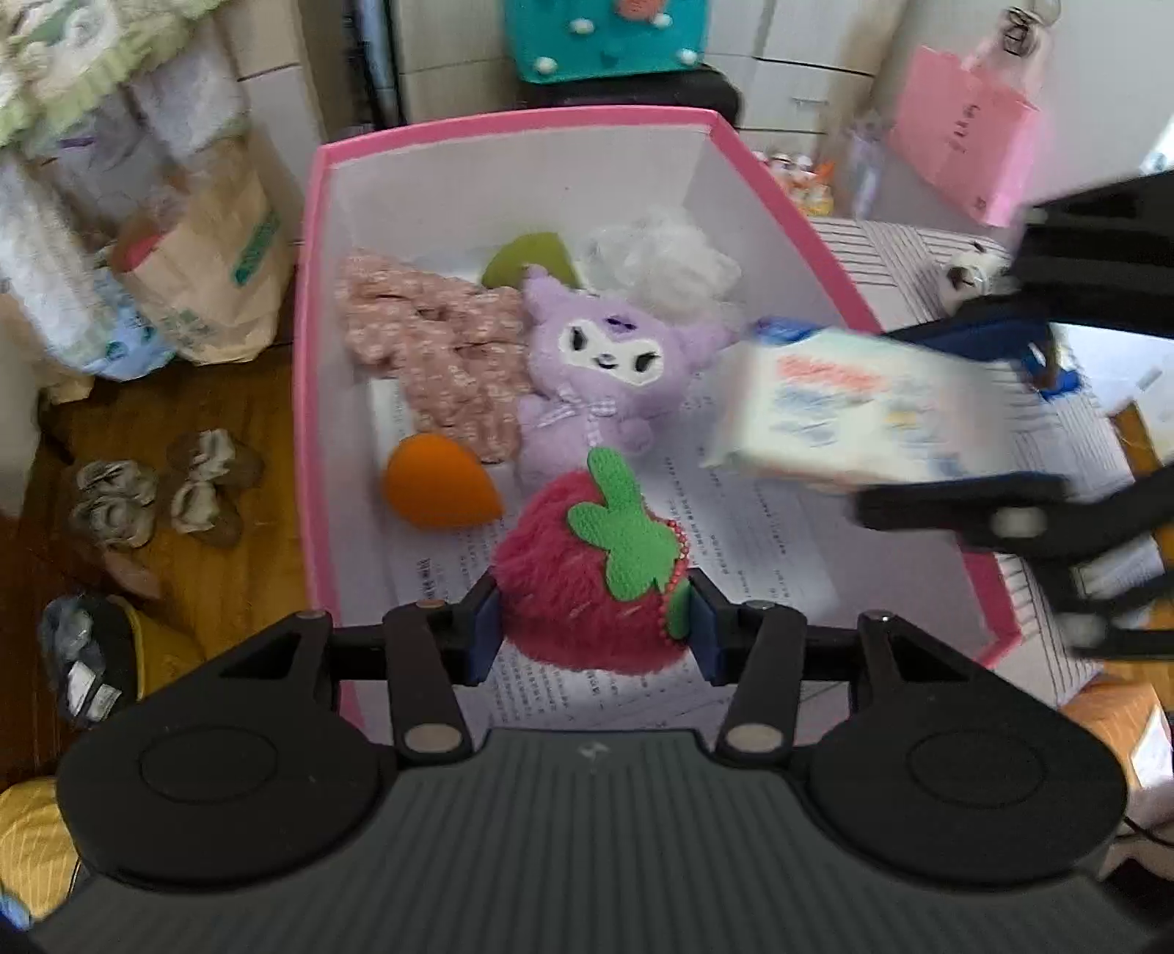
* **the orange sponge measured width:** 5.3 cm
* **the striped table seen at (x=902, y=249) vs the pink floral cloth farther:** the striped table
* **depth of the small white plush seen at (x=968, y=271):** 30.1 cm
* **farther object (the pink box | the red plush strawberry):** the pink box
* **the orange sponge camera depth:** 22.1 cm
